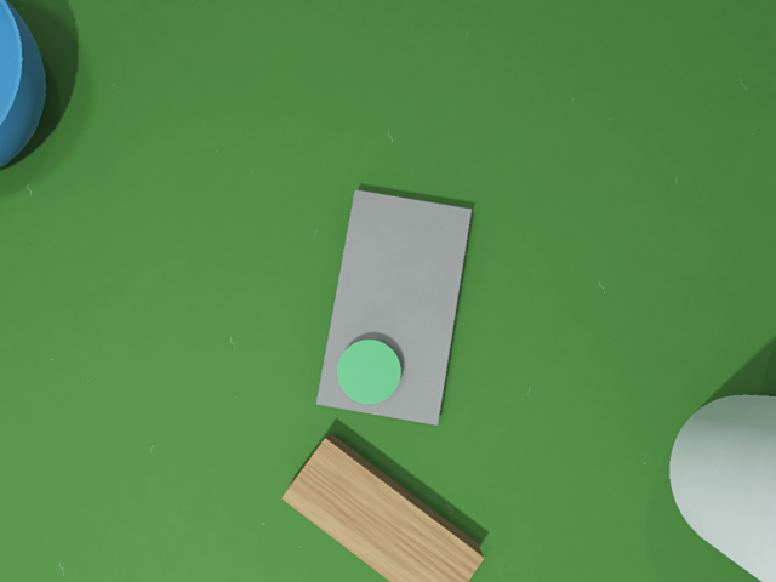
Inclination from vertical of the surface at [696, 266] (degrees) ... 90
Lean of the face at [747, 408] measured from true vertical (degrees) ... 3
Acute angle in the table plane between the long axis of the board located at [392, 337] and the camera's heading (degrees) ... 10
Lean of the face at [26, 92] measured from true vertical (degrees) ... 3
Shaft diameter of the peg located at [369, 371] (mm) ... 34
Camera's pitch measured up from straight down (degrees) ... 6
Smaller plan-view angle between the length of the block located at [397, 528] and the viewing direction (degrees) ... 54
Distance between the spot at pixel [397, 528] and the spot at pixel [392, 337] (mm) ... 100
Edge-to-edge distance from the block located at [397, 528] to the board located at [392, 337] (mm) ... 16
